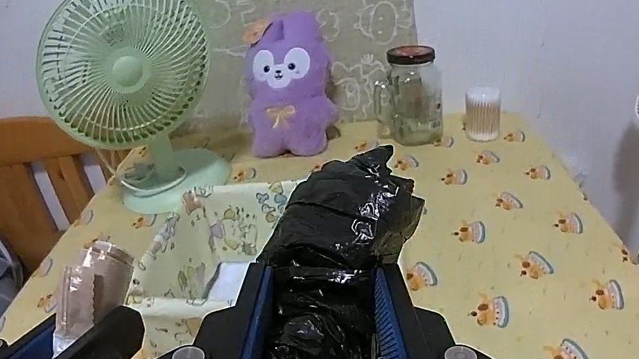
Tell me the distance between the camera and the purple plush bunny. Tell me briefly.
That's 62.8 cm.
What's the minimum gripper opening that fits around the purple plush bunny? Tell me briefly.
Looks like 12.3 cm.
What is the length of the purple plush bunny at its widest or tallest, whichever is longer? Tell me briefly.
That's around 22.7 cm.
